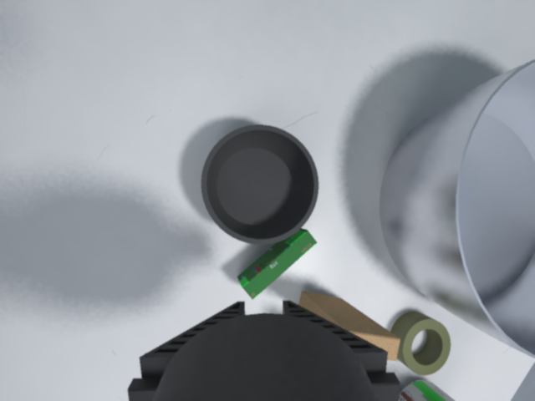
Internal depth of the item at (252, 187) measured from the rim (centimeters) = 2.7
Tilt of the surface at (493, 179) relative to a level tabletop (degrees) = 0
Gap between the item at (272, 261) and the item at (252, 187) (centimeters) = 0.5
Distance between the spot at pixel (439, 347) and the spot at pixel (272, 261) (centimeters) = 18.2
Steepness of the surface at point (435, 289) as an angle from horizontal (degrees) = 84
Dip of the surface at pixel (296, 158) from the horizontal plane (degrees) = 74
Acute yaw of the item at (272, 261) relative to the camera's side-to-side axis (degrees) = 39
